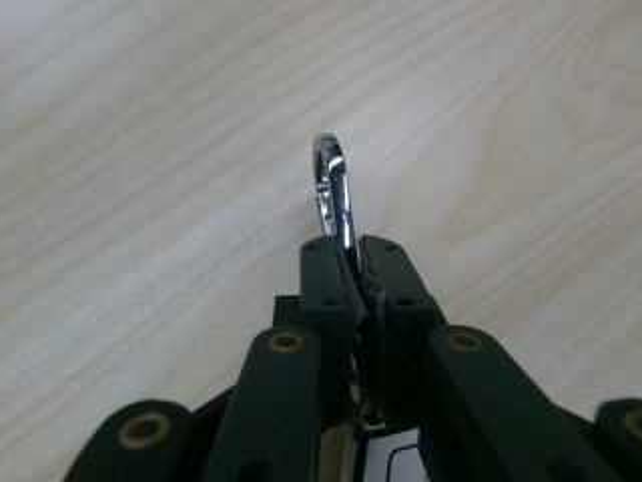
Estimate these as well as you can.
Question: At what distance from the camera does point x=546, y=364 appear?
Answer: 5 inches

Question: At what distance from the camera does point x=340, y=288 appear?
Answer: 3 inches

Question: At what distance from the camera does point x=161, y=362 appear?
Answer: 5 inches

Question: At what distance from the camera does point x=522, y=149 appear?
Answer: 6 inches

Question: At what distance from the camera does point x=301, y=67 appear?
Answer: 6 inches

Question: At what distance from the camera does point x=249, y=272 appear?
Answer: 5 inches

